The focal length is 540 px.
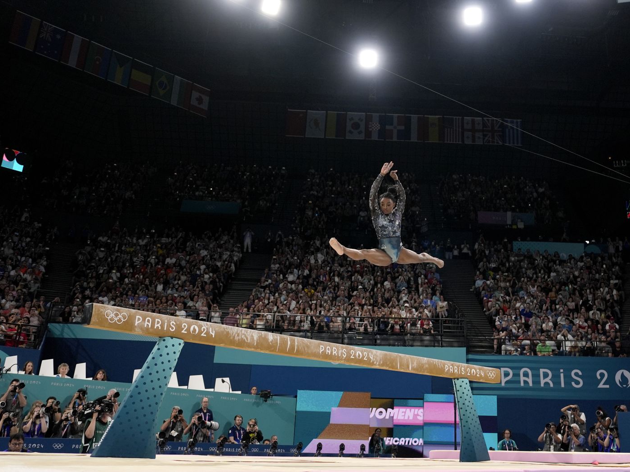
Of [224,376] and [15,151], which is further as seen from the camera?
[15,151]

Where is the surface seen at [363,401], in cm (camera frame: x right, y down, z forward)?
(143, 488, 1577)

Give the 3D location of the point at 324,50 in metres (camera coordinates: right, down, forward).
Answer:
(0.45, -8.89, 25.61)

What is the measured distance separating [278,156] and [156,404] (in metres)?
26.2

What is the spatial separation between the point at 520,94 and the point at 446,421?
59.3 ft

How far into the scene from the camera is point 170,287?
19237mm

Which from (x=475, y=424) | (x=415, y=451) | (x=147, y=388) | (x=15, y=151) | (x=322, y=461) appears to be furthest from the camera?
(x=15, y=151)

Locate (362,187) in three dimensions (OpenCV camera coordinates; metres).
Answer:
(2.47, -2.54, 27.81)

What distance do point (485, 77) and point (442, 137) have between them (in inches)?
178

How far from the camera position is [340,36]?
78.0 ft

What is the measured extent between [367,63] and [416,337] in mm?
8916

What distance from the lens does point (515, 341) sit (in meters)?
16.2

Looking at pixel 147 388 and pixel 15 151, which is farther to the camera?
pixel 15 151

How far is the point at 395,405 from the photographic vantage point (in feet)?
52.2

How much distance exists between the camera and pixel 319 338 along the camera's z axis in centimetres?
1592

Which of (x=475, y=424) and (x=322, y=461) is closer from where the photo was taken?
(x=322, y=461)

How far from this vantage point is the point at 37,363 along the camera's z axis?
15301mm

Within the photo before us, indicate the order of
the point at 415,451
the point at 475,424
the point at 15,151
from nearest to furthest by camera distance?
the point at 475,424 < the point at 415,451 < the point at 15,151

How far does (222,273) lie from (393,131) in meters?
10.4

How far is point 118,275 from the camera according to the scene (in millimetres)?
19488

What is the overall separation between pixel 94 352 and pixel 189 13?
15572 millimetres

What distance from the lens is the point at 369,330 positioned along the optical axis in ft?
52.8

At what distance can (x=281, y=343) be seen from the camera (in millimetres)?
5699
